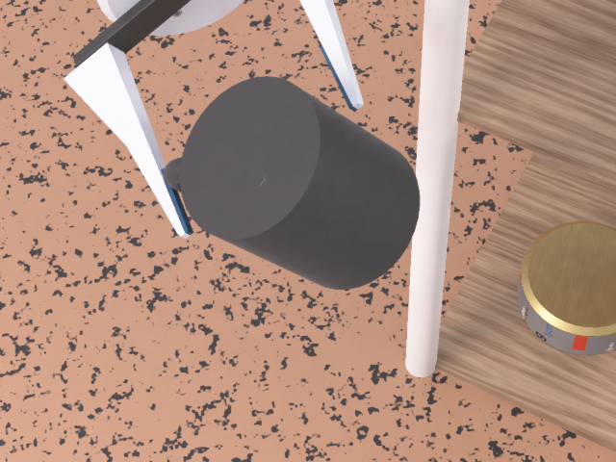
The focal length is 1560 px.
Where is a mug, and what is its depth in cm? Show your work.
Location: (297, 184)
Endpoints: (195, 123), (401, 254)
Apparent size = sqrt((401 - 195)^2 + (254 - 123)^2) = 244 px
Actual size ≈ 10.3 cm
Depth = focal length * actual size / apparent size = 1560 * 10.3 / 244 = 65.9 cm
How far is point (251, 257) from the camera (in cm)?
105.9
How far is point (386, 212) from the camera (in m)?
0.639
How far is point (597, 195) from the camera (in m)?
1.069
